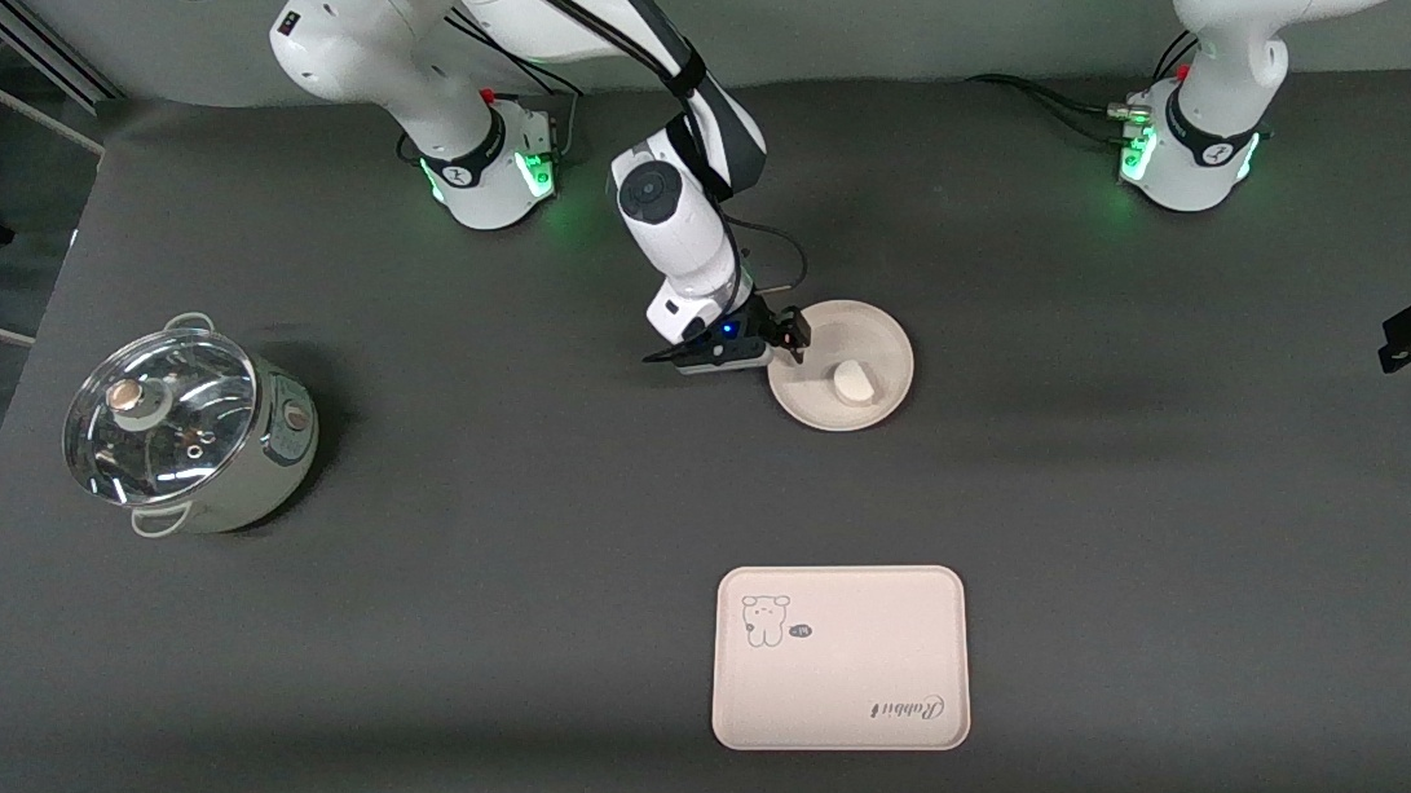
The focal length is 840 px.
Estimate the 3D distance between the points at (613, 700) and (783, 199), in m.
0.746
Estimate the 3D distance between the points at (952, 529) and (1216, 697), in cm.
36.2
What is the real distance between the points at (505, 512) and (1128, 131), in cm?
104.2
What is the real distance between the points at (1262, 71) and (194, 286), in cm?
149.4
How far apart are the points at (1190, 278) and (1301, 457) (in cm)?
28.9
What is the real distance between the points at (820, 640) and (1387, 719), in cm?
65.8
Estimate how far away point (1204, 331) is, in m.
1.155
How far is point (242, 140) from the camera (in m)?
1.355
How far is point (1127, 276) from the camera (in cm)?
119.3
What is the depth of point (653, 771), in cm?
99.0
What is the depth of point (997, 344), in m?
1.164
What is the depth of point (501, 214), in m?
1.245
